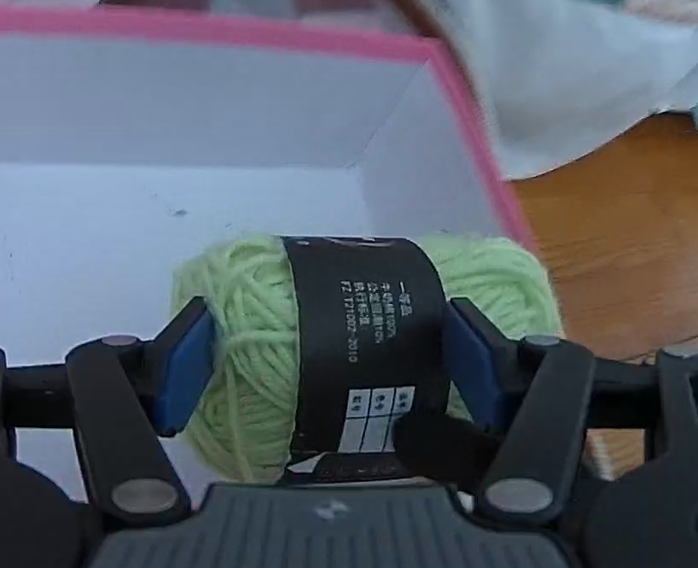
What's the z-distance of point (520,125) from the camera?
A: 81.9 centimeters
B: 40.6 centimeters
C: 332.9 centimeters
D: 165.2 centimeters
B
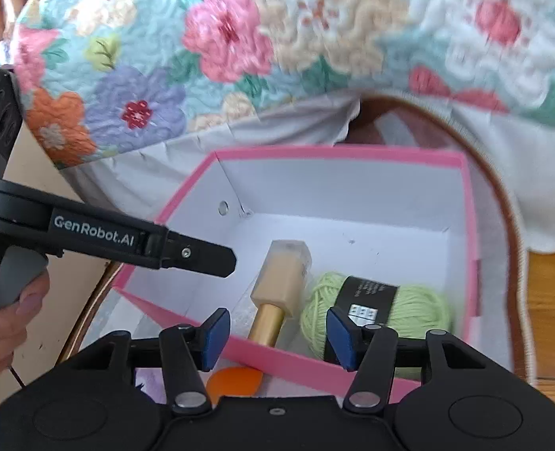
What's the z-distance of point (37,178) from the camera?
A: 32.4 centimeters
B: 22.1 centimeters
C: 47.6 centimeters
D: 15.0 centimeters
A
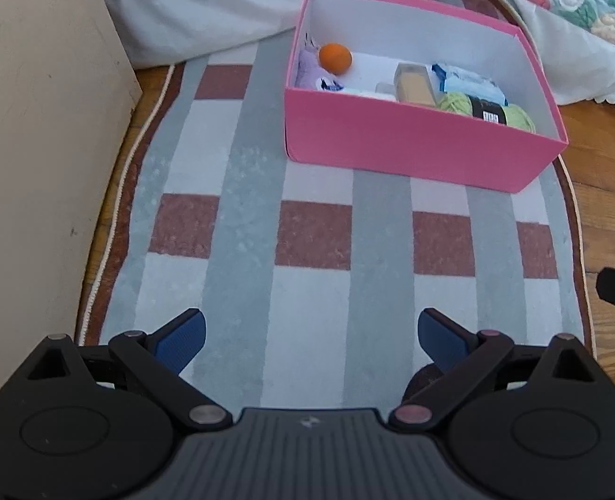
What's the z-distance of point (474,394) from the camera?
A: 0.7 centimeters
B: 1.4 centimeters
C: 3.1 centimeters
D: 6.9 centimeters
D
